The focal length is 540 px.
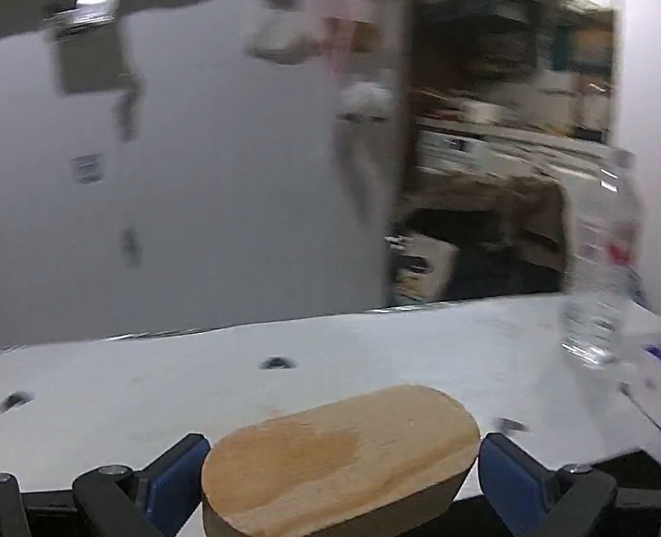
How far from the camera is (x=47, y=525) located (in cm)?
8.4

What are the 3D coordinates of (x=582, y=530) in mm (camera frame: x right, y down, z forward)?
(40, 41, 71)

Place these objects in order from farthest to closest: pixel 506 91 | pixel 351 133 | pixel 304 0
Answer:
pixel 506 91 > pixel 351 133 > pixel 304 0

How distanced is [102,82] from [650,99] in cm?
169.3

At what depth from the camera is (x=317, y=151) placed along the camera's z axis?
1.127 meters

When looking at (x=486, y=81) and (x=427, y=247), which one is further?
(x=486, y=81)

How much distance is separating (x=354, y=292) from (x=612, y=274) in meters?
0.800

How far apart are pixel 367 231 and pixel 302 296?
0.207m

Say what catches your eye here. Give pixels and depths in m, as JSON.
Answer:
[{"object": "oval wooden block", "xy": [339, 465], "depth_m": 0.130}]

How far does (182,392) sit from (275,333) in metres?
0.141

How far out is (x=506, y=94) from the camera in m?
3.062

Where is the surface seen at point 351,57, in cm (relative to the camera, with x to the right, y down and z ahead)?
(4.1, -44.6, 107.1)

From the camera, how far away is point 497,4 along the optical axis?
8.345 feet

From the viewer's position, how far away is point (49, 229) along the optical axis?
39.40 inches

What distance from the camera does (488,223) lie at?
1.190 meters

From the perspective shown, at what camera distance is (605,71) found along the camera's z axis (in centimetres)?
186.7

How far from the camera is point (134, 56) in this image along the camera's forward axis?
957mm

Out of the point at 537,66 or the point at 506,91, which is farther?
the point at 506,91
